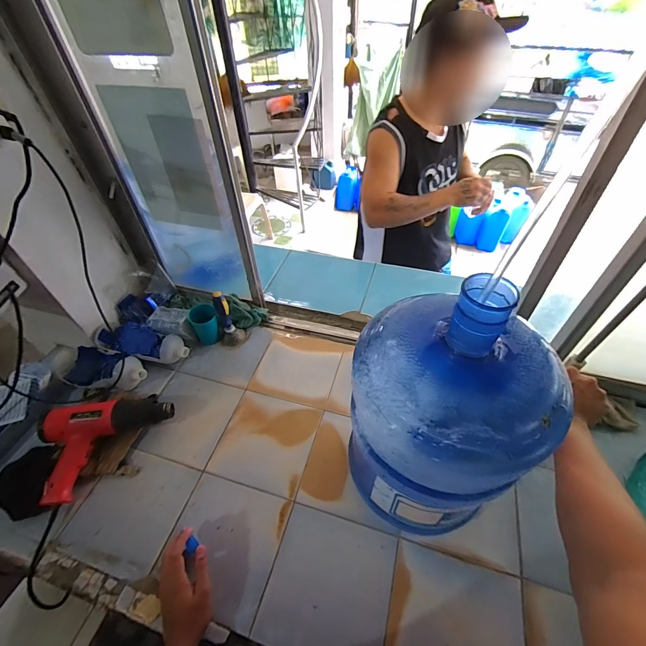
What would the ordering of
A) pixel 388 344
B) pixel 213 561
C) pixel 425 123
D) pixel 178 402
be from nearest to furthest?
pixel 388 344 → pixel 213 561 → pixel 178 402 → pixel 425 123

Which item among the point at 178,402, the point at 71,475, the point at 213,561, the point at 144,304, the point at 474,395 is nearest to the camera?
the point at 474,395

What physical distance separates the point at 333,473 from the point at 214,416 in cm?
31.2

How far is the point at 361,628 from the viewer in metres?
0.531

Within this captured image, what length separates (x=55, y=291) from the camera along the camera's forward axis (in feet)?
2.558

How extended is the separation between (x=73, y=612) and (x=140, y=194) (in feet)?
6.190

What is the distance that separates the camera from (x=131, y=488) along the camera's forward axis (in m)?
0.692

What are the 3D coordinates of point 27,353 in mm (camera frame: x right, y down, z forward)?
(-873, 89, 984)

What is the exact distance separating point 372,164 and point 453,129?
32.8cm

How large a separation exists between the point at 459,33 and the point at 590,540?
44.82 inches

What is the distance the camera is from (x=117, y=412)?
0.721 metres

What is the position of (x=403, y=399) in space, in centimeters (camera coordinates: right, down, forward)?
(8.8, 8.3, 36.3)

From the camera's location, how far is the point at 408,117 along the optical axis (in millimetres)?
1060

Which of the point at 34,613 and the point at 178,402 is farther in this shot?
the point at 34,613

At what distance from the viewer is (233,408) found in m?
0.807

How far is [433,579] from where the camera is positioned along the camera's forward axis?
0.565 m

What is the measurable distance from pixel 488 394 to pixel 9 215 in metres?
0.855

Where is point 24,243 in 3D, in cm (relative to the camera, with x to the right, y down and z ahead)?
(-60.6, -16.0, 67.6)

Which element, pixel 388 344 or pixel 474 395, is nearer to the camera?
pixel 474 395

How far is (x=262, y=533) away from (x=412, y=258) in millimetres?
1121

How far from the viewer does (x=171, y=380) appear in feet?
2.874

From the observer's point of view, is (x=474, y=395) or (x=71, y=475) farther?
(x=71, y=475)

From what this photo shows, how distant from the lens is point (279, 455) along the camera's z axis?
717 millimetres
